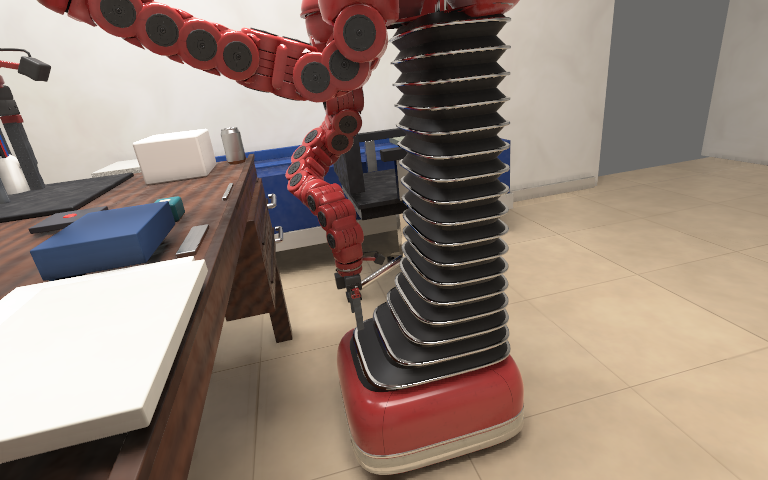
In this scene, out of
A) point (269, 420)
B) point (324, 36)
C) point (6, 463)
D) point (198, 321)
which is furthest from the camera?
point (269, 420)

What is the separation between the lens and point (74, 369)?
0.316m

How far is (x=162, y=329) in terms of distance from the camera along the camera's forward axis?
358 mm

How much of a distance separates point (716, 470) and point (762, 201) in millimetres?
2496

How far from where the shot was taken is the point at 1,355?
1.133 ft

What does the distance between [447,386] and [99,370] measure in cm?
90.3

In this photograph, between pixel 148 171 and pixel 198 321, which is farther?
pixel 148 171

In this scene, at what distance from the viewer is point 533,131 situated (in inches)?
121.12

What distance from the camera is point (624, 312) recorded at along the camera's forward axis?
1699mm

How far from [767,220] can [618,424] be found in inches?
82.79

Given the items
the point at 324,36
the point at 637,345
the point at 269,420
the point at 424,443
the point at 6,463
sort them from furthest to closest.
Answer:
the point at 637,345, the point at 269,420, the point at 424,443, the point at 324,36, the point at 6,463

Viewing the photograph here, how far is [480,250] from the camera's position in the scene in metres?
1.002

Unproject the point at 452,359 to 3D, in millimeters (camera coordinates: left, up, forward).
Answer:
(-185, -322, 1092)

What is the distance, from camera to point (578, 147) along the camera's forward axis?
10.555 feet

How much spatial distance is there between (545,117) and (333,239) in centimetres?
264.9

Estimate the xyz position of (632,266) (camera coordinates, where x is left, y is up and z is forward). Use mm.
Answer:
(-1260, -134, 2055)

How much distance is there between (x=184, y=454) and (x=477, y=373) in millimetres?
883

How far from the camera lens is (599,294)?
6.057ft

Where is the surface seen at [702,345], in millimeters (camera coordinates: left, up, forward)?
(-1151, -381, 1465)

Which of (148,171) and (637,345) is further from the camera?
(637,345)

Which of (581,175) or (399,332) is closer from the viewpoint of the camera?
(399,332)

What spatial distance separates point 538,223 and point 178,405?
2681mm

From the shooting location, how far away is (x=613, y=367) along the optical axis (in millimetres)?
1408
